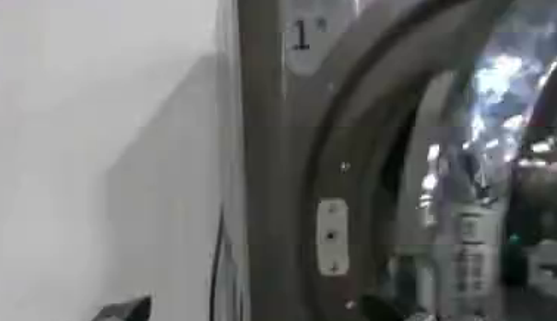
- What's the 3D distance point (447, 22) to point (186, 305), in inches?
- 37.4 inches or so.
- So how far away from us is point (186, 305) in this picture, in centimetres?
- About 123.3 centimetres from the camera.
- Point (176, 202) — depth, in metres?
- It's roughly 1.234 metres from the lens.
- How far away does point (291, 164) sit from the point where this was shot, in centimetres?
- Approximately 54.0 centimetres.
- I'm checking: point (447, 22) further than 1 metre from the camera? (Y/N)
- N
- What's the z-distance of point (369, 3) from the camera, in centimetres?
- 54.7 centimetres from the camera.
